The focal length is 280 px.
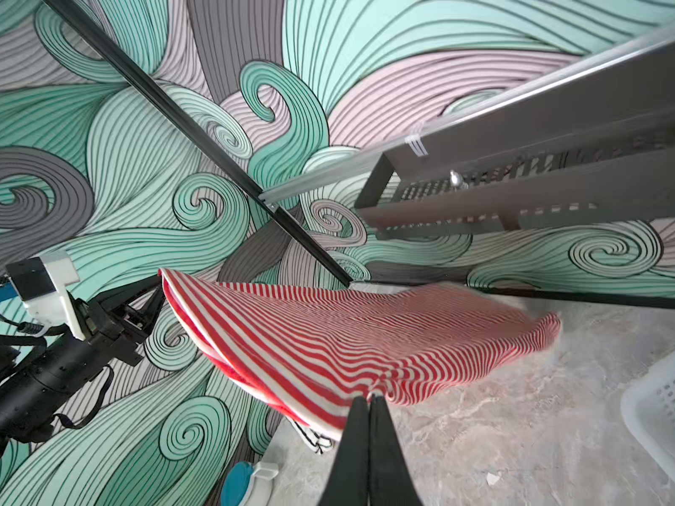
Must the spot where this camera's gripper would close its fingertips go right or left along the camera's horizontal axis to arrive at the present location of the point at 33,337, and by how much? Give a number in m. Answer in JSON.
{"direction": "left", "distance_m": 0.350}

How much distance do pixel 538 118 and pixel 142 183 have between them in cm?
76.6

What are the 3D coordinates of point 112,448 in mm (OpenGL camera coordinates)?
(-463, -379, -648)

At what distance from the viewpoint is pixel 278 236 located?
0.88 m

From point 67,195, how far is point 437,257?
0.78 meters

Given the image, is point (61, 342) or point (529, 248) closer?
point (61, 342)

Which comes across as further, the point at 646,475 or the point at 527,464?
the point at 527,464

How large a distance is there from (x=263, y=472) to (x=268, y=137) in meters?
0.71

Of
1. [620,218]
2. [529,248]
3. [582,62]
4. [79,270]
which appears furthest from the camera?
[79,270]

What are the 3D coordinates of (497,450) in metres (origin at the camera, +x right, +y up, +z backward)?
(0.260, -0.299, -0.440)

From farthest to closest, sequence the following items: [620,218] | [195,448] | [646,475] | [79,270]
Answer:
1. [195,448]
2. [79,270]
3. [646,475]
4. [620,218]

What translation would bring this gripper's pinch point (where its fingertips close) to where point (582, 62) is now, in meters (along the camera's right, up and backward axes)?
(0.233, 0.226, -0.160)

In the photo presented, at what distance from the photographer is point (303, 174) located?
63.6 cm

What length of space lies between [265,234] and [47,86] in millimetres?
494

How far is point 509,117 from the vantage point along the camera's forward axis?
1.034 ft

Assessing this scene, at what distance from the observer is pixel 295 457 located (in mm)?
705

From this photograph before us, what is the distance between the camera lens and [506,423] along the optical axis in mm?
451

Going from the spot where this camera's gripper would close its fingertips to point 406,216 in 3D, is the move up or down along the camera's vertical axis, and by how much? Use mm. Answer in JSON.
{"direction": "up", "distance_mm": 91}

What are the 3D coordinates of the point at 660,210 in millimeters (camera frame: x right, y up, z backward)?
(238, 29, -186)

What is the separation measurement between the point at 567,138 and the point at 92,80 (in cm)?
86.1

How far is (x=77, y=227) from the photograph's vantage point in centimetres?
62.3

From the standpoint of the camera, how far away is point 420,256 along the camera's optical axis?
0.69 m

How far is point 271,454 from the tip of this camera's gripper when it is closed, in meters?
0.82

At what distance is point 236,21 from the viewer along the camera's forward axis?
44.3cm

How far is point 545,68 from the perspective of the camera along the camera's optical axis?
286mm

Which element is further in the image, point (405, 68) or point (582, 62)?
point (405, 68)

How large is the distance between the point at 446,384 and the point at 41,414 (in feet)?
1.50
